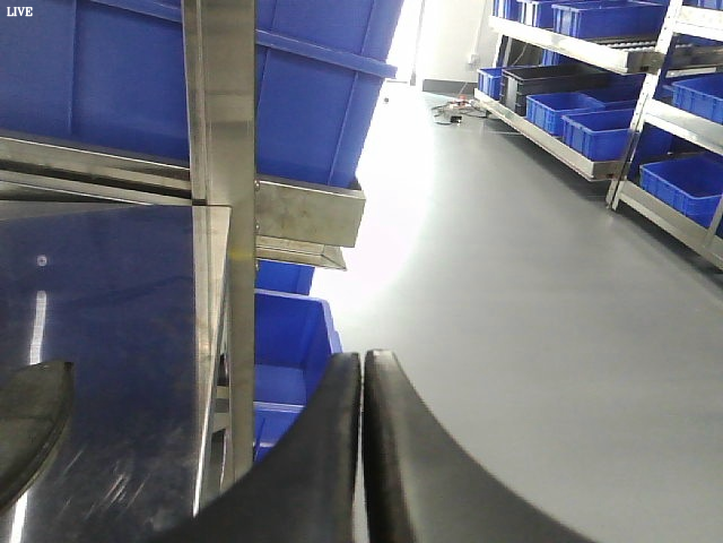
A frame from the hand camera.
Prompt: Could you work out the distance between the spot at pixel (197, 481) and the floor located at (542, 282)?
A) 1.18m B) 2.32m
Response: B) 2.32m

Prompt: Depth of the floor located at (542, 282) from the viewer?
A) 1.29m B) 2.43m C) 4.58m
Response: B) 2.43m

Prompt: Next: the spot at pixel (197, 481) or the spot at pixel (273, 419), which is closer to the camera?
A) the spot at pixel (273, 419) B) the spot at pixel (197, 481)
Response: B) the spot at pixel (197, 481)

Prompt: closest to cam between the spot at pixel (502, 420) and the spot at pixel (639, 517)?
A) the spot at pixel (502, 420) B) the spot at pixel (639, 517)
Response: B) the spot at pixel (639, 517)

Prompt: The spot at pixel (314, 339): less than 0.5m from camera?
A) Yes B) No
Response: B) No

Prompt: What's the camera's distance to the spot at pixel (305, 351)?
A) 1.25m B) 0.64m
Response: A) 1.25m

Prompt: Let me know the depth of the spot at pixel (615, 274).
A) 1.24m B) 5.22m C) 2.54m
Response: C) 2.54m

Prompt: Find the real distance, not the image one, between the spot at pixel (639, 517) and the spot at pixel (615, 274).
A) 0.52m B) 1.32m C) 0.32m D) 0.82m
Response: B) 1.32m

